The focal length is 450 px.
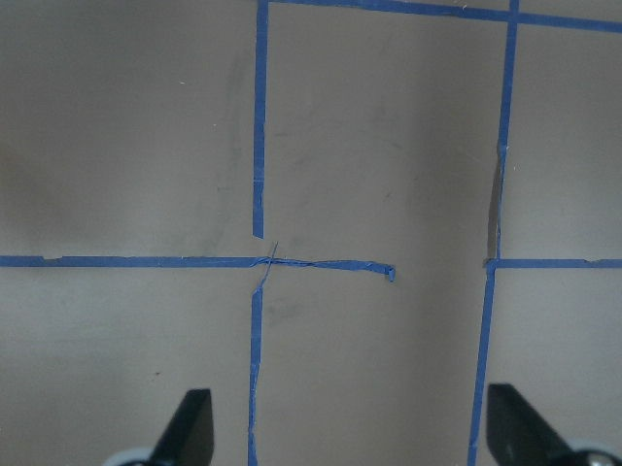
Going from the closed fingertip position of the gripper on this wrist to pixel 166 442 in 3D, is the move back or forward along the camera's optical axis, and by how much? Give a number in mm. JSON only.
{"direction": "back", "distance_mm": 47}

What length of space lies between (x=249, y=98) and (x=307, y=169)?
0.08 m

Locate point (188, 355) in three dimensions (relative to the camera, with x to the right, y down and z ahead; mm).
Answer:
(-118, 116, 430)

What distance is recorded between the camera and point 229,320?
43.1 cm

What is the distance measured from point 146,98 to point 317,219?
18.5cm

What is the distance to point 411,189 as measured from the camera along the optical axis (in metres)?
0.43

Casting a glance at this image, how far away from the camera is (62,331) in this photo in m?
0.41

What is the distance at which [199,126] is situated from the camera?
400 millimetres

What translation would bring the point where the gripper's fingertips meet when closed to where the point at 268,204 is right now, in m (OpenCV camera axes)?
(-0.053, -0.086, 0.258)

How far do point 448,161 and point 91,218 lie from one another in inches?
13.13

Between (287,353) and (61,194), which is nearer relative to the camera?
(61,194)

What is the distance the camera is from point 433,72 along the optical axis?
1.379 feet

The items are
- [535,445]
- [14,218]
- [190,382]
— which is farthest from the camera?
[190,382]

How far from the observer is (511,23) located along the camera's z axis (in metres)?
0.42

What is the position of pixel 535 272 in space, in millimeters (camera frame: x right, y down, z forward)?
(231, 39, 466)

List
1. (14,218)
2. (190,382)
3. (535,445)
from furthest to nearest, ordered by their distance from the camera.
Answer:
(190,382)
(14,218)
(535,445)

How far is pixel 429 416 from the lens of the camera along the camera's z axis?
0.47 meters

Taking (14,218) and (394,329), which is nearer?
(14,218)

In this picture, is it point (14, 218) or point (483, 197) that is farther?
point (483, 197)

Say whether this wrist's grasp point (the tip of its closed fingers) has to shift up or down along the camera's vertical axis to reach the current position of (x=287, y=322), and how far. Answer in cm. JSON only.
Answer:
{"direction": "down", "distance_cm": 2.8}

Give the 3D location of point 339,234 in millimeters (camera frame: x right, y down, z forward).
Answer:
(26, 0, 432)

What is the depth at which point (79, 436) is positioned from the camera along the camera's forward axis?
42.8cm

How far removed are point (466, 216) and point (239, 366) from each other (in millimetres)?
267

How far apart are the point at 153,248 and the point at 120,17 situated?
7.80 inches

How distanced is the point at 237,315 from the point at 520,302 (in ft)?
0.95

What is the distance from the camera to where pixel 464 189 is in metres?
0.44

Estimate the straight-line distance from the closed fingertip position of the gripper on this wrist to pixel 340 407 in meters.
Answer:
0.32
